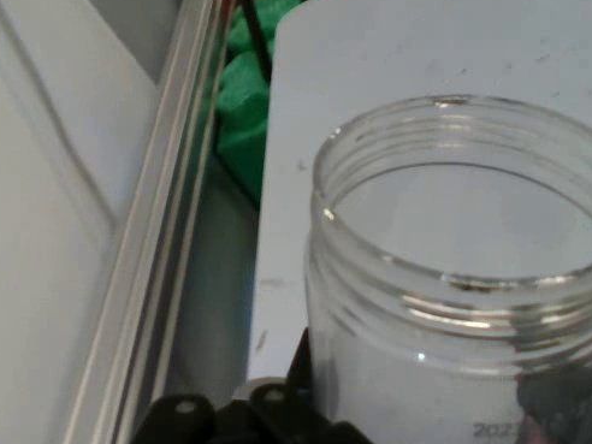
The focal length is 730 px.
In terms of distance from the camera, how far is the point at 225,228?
1007mm

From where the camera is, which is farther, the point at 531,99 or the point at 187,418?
the point at 531,99

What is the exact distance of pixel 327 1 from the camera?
80.9 cm

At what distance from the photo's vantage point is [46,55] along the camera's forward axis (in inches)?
29.83

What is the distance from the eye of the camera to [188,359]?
801mm

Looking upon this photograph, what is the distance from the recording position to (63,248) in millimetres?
683

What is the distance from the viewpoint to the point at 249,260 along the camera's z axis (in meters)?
1.043

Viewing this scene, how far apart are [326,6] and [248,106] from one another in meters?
0.150

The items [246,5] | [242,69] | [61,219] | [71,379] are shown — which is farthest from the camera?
[242,69]

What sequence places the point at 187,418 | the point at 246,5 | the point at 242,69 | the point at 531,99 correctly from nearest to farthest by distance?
the point at 187,418 < the point at 531,99 < the point at 246,5 < the point at 242,69

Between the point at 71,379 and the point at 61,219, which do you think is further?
the point at 61,219

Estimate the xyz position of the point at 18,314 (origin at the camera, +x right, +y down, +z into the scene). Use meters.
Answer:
(-0.231, 0.077, 0.606)

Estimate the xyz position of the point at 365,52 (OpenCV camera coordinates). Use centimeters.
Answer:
(6.6, -16.3, 70.1)

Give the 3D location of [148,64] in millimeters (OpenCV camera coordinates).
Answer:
(-190, -203, 942)

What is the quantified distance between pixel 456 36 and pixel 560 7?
86 millimetres

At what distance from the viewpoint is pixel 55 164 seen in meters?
0.716

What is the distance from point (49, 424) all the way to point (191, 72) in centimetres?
47.6

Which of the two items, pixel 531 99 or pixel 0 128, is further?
pixel 0 128

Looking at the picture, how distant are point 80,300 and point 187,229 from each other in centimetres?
13.0

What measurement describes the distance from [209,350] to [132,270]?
0.737 ft

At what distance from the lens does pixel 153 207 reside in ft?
2.369

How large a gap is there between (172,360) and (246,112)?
345mm

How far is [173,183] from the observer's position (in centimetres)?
75.2
